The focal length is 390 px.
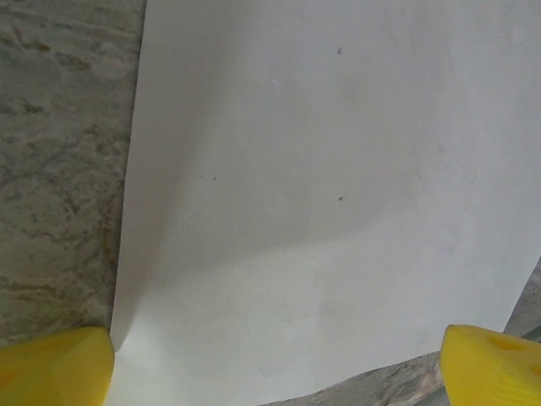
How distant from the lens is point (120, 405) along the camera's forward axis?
0.102 m

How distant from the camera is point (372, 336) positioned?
0.151 m

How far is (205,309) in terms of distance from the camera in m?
0.104

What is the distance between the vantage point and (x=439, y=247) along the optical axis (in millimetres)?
151

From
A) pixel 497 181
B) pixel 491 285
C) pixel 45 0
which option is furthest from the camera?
pixel 491 285

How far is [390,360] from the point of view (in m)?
0.165

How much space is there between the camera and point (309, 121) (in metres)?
0.098

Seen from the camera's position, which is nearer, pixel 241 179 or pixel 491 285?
pixel 241 179

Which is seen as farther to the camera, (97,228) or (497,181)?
(497,181)

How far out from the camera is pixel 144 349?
9.9 cm

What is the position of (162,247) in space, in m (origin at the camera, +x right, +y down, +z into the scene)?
(-0.026, 0.011, 0.091)

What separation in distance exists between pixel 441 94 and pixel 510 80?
1.39 inches

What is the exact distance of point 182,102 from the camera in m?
0.080

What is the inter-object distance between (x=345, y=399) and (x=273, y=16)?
147 mm

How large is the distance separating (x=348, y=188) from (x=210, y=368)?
6.7 cm

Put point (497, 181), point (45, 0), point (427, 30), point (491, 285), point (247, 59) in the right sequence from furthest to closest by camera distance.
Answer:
1. point (491, 285)
2. point (497, 181)
3. point (427, 30)
4. point (247, 59)
5. point (45, 0)

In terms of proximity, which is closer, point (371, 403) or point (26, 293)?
point (26, 293)

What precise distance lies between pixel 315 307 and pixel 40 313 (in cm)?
7.9

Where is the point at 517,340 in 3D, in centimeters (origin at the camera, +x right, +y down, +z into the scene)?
(5.1, 2.9, 7.9)

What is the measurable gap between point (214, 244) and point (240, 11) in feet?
0.178

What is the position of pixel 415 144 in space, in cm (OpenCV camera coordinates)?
(4.6, -1.8, 12.1)

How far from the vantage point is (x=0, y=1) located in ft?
0.198

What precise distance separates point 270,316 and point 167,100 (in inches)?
2.80
